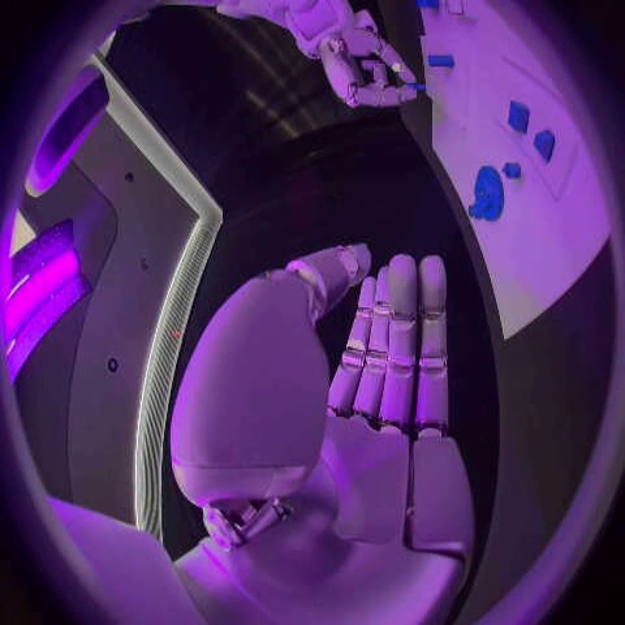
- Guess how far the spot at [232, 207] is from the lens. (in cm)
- Depth: 142.1 cm.
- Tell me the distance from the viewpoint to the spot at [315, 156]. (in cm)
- It's 95.6 cm away.
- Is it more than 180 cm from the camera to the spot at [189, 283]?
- No
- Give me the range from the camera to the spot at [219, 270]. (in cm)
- Roughly 120.9 cm from the viewpoint.
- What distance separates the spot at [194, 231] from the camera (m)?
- Approximately 1.424 m.
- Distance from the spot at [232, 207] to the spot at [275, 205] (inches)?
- 26.7 in or so.
